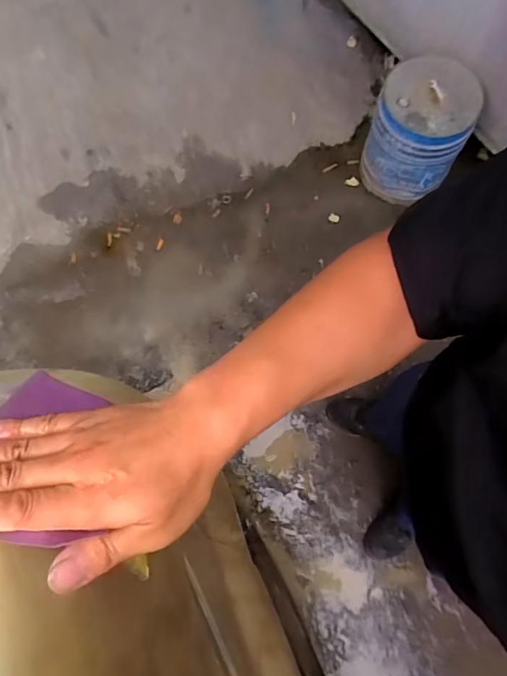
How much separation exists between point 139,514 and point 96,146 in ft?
5.208

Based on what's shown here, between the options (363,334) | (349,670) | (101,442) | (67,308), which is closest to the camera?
(101,442)

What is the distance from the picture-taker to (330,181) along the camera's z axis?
1.630 m

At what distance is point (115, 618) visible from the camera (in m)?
0.300

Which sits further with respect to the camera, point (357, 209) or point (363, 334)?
point (357, 209)

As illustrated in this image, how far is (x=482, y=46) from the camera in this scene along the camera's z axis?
118.4cm

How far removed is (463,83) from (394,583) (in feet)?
4.354

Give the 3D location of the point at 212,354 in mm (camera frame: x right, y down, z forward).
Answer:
(-127, 50, 1485)

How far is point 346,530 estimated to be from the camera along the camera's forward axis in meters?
1.287

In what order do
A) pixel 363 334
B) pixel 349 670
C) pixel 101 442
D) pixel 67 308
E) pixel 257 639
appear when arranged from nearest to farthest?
pixel 101 442 → pixel 363 334 → pixel 257 639 → pixel 349 670 → pixel 67 308

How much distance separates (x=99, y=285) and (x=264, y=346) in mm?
1322

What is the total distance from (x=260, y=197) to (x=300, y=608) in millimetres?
1222

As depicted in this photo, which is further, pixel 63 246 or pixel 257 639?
pixel 63 246

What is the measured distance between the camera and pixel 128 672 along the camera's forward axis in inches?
11.06

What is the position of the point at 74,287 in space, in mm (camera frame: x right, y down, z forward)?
(-570, -161, 1534)

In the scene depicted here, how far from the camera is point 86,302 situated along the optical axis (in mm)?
1531

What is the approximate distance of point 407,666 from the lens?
47.43 inches

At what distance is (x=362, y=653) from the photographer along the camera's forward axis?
1215 millimetres

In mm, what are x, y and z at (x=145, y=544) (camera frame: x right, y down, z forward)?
(-60, 114, 269)

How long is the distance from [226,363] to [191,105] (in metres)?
1.413

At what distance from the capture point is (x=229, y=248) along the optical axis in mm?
1584

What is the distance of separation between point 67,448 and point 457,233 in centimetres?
27.5

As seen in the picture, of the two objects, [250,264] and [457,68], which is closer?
[457,68]
